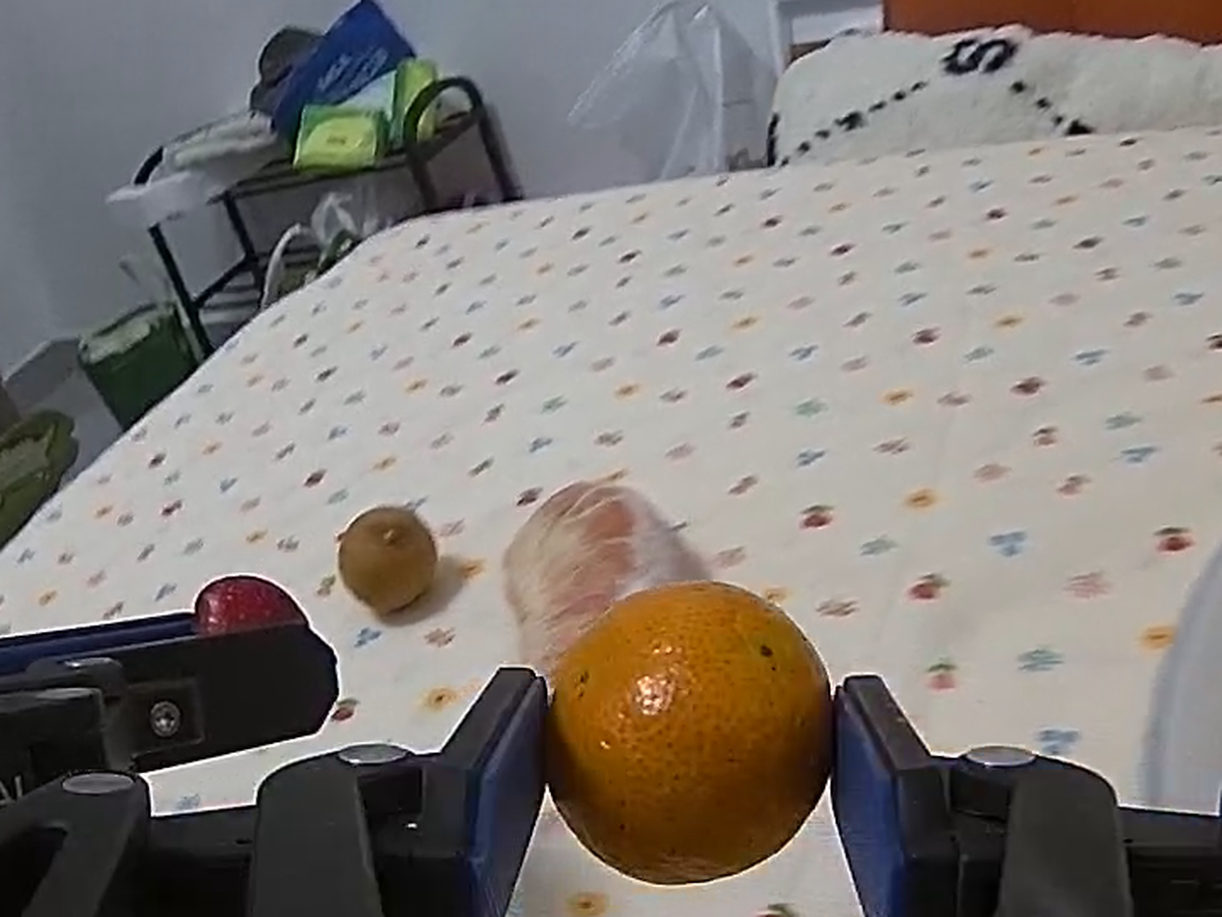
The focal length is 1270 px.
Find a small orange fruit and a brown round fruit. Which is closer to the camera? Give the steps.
Small orange fruit: at (692, 697), depth ≈ 13.1 cm
Brown round fruit: at (390, 560), depth ≈ 31.4 cm
Depths: 13.1 < 31.4
Closer: small orange fruit
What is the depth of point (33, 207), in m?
2.465
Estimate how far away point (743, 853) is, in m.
0.131
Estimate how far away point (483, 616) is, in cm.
31.2
